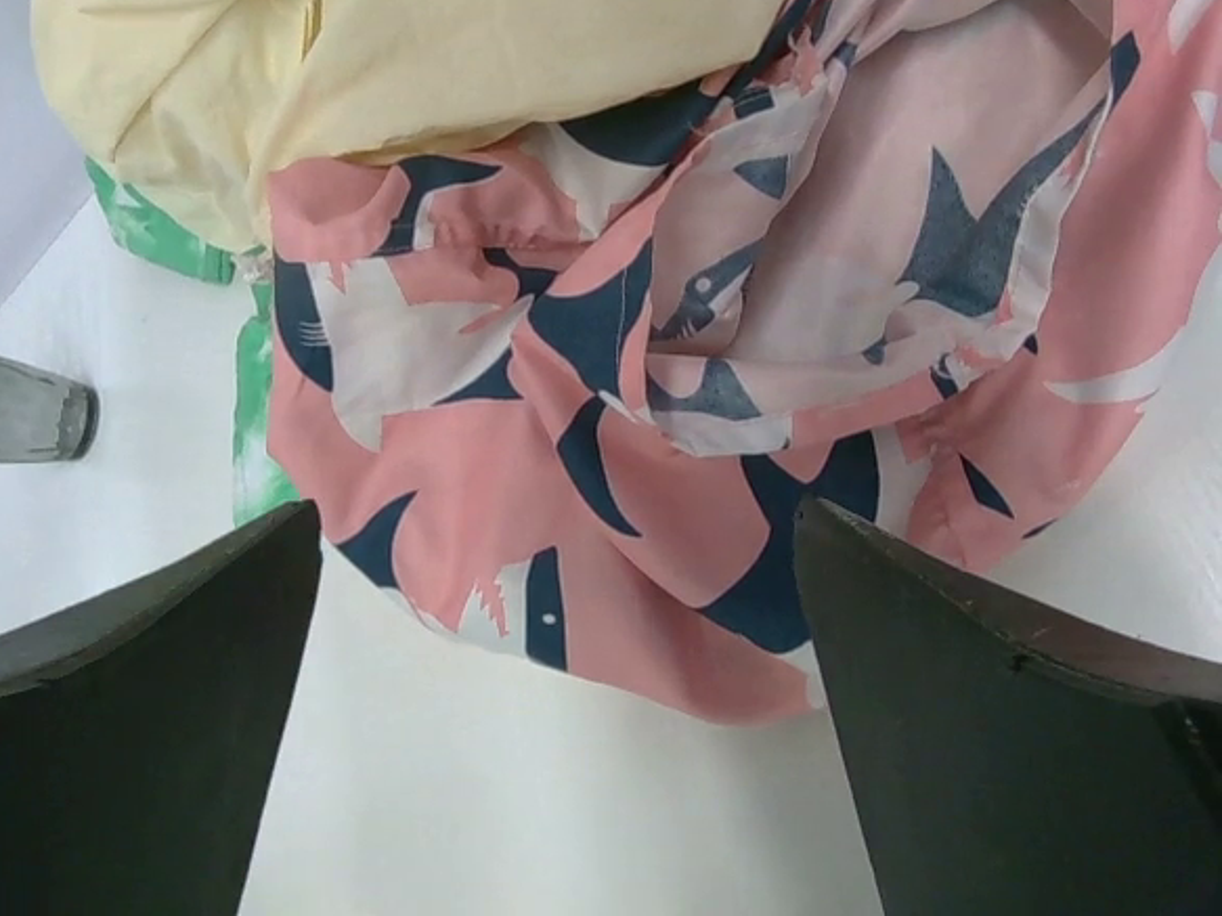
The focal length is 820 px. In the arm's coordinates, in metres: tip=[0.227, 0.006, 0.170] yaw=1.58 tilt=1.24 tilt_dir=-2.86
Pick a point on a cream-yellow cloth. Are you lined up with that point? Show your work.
Cream-yellow cloth: at (403, 57)
Going straight down, the gripper lands at: (850, 565)
Gap right in the picture ≈ -0.084 m
Gap up in the picture ≈ 0.156 m
Picture right, in the arm's axes = (cos(yaw), sin(yaw)) = (cos(1.58), sin(1.58)) = (-0.009, 1.000)
Picture up, in the arm's axes = (-sin(yaw), cos(yaw)) = (-1.000, -0.009)
Move = gap right × picture right + gap up × picture up = -0.084 × (-0.009, 1.000) + 0.156 × (-1.000, -0.009) = (-0.155, -0.085) m
Target = tip + move = (0.227, 0.006) + (-0.155, -0.085) = (0.072, -0.079) m
Distance to move = √((-0.155)² + (-0.085)²) = 0.177 m
Lined up (within 0.02 m)? 0.177 ≥ 0.02, so no
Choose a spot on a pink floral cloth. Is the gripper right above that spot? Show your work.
Pink floral cloth: at (719, 330)
Going straight down, the gripper lands at: (850, 565)
Gap right in the picture ≈ -0.012 m
Gap up in the picture ≈ 0.067 m
Picture right, in the arm's axes = (cos(yaw), sin(yaw)) = (cos(1.58), sin(1.58)) = (-0.009, 1.000)
Picture up, in the arm's axes = (-sin(yaw), cos(yaw)) = (-1.000, -0.009)
Move = gap right × picture right + gap up × picture up = -0.012 × (-0.009, 1.000) + 0.067 × (-1.000, -0.009) = (-0.067, -0.013) m
Target = tip + move = (0.227, 0.006) + (-0.067, -0.013) = (0.160, -0.007) m
Distance to move = √((-0.067)² + (-0.013)²) = 0.068 m
Lined up (within 0.02 m)? 0.068 ≥ 0.02, so no
